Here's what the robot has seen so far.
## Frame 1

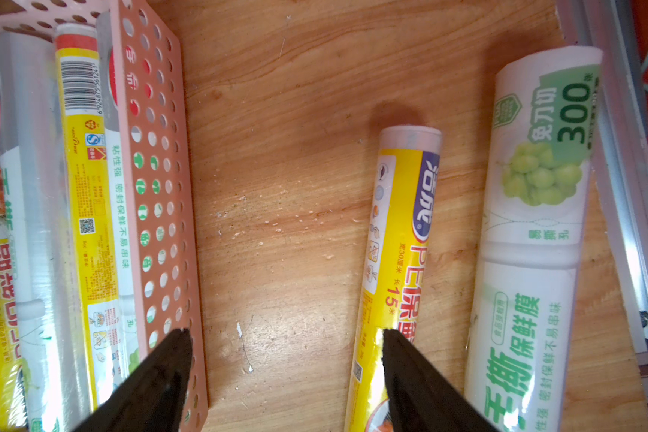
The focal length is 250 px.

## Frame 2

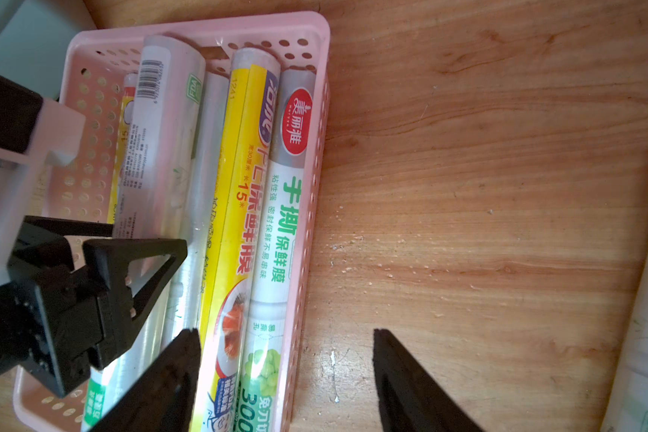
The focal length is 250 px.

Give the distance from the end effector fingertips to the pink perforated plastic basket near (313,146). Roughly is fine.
11 centimeters.
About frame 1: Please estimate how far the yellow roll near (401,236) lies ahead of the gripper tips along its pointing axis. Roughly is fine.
8 centimeters.
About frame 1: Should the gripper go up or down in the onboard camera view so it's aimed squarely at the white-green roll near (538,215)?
Up.
